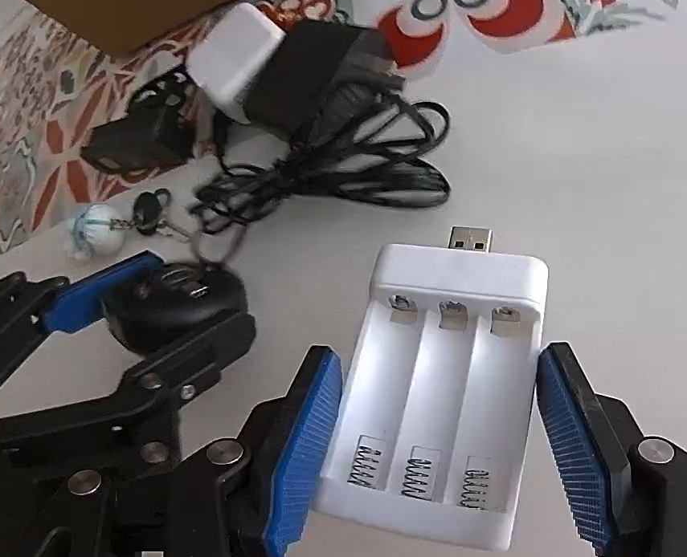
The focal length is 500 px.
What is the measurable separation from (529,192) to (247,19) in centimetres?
14.8

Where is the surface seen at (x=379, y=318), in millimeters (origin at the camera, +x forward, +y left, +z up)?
(131, -9, -11)

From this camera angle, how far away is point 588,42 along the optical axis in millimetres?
160

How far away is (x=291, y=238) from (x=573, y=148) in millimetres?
116

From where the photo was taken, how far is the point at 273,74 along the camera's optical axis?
0.186 m

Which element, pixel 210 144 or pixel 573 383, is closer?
pixel 573 383

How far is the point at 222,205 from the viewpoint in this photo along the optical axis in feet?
0.633

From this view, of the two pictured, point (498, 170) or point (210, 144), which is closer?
point (498, 170)

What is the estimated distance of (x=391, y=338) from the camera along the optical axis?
0.128 meters

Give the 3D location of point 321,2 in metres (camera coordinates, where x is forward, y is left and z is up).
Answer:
(0.223, 0.016, 0.138)

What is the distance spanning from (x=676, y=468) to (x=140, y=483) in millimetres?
92

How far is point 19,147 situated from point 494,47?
392mm

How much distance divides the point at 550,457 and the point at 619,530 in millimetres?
95

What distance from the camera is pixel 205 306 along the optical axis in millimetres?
171

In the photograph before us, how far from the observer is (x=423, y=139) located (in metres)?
0.182

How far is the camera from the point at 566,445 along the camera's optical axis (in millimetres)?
89

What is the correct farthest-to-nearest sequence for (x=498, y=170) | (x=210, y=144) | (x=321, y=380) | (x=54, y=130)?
(x=54, y=130) → (x=210, y=144) → (x=498, y=170) → (x=321, y=380)

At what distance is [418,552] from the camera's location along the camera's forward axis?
0.535ft

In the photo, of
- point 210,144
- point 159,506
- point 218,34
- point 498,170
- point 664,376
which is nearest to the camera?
point 159,506

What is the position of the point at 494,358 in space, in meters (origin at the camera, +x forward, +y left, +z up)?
(0.118, -0.037, -0.020)

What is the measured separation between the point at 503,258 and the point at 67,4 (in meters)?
0.273

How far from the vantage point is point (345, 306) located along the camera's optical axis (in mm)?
186

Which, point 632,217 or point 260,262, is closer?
point 632,217
